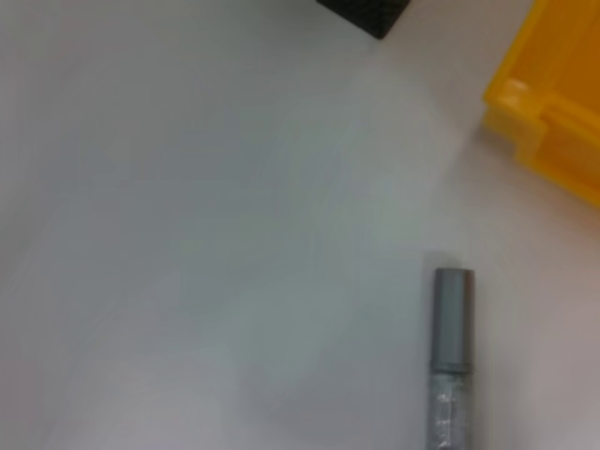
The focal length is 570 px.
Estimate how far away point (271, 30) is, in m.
0.21
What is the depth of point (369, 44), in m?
0.21
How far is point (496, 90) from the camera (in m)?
0.14
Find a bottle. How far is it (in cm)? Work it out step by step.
Pixel: (451, 370)
Endpoints: (430, 359), (472, 360)
Apparent size = √((472 − 430)² + (360 − 359)²) = 42 px
Real size ≈ 1.3 cm
Depth = focal length × real size / apparent size = 570 × 1.3 / 42 = 17.6 cm
